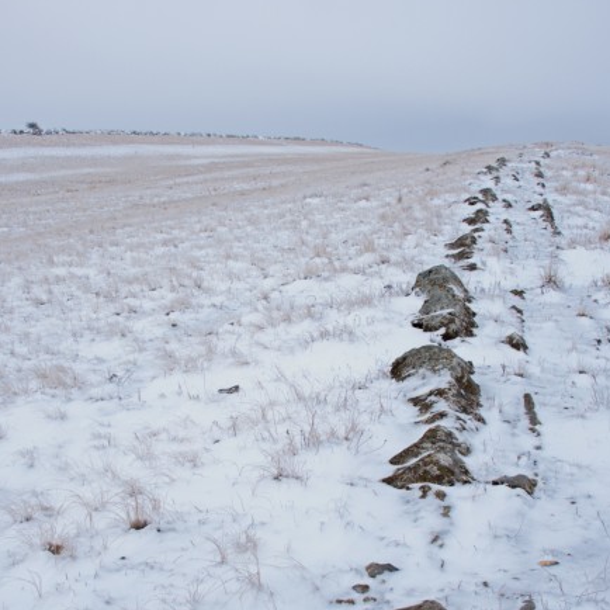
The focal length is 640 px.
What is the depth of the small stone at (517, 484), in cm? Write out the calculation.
Endpoints: (493, 479), (535, 491)
Physical size ≈ 31.3 cm
Size in pixels = √((535 − 493)² + (491 − 479)²) = 44 px
Distance from the camera = focal length × physical size / size in pixels = 640 × 31.3 / 44 = 455.3 cm
